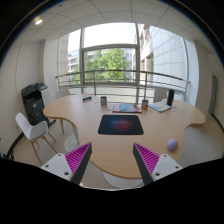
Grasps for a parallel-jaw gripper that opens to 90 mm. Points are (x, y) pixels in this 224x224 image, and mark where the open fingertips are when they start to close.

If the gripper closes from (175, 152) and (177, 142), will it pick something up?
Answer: No

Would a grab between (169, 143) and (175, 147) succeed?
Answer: No

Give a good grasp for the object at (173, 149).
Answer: [[166, 142], [177, 148]]

